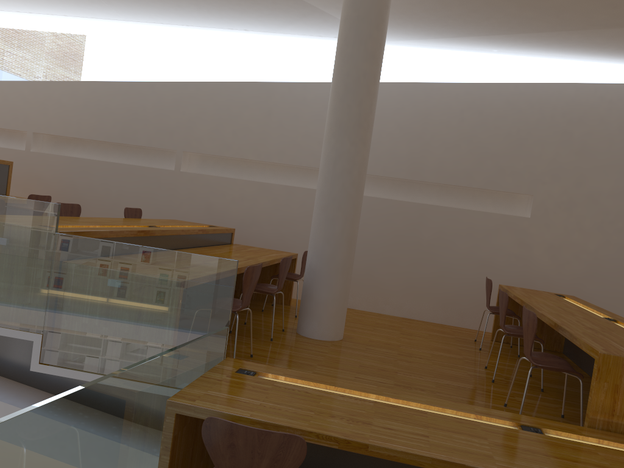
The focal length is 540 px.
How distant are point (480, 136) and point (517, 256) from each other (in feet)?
4.76

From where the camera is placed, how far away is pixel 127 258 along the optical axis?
308cm

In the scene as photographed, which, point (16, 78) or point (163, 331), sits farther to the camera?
point (16, 78)

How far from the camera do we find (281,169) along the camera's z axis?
695cm

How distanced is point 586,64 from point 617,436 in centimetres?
488

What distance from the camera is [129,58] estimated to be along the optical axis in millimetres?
7204

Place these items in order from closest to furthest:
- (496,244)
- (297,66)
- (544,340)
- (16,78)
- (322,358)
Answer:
(322,358) < (544,340) < (496,244) < (297,66) < (16,78)

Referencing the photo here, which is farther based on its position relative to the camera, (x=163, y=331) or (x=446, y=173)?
(x=446, y=173)

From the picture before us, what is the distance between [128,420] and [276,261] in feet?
10.4

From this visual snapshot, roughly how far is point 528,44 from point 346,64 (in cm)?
246

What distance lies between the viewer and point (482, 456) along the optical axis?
7.07 ft

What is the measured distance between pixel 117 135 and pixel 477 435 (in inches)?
243

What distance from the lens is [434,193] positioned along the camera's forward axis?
660cm

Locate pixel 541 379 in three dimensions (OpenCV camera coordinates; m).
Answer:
(1.74, 1.10, 4.09)

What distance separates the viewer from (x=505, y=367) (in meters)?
4.69

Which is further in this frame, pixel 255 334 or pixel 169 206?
pixel 169 206

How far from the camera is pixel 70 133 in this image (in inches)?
285

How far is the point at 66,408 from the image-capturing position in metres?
1.77

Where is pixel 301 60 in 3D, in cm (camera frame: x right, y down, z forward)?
(-13, -218, 678)

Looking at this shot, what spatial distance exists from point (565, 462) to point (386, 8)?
3.84m

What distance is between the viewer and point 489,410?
2735mm

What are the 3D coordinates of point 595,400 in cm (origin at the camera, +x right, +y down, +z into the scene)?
(141, 83, 269)

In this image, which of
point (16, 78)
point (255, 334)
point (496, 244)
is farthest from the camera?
point (16, 78)
